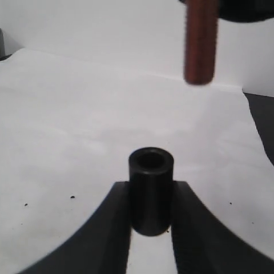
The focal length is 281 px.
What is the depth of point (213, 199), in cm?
31.8
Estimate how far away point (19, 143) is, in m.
0.371
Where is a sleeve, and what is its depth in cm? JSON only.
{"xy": [151, 183], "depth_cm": 10.4}
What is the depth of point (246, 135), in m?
0.463
